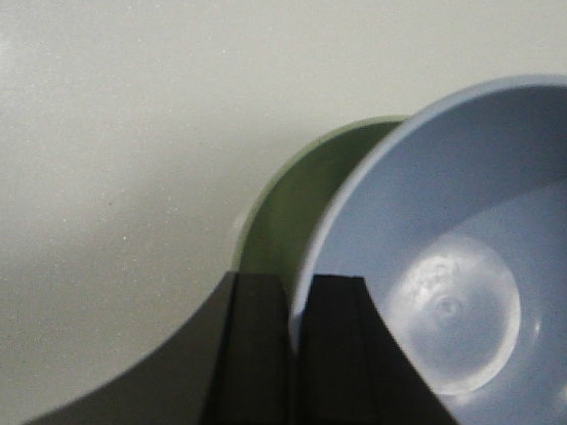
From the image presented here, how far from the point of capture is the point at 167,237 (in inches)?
8.93

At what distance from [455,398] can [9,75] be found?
22.1 cm

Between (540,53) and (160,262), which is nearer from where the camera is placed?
(160,262)

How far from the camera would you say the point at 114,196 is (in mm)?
226

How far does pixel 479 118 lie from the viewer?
128 millimetres

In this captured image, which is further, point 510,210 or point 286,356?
point 510,210

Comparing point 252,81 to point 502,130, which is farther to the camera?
point 252,81

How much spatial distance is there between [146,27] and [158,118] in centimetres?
4.4

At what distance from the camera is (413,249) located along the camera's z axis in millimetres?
160

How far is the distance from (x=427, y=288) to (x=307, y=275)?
0.222 ft

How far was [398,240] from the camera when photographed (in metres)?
0.155

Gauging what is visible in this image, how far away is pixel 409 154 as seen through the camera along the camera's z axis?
0.131 m

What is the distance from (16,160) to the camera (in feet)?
0.724

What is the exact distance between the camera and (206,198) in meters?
0.231

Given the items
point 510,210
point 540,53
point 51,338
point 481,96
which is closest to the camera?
point 481,96

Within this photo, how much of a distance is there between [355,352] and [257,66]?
182 millimetres

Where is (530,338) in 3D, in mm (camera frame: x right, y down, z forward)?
(81, 42, 166)

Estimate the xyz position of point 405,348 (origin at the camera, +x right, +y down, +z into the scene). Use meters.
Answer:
(0.039, 0.043, 0.161)

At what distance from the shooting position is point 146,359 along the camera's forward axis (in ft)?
0.264

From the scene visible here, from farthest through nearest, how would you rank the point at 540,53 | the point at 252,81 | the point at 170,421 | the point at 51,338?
the point at 540,53, the point at 252,81, the point at 51,338, the point at 170,421

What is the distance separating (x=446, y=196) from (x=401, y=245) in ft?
0.067

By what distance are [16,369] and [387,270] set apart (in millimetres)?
159

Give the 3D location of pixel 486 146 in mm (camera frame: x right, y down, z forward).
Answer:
(56, -18, 139)
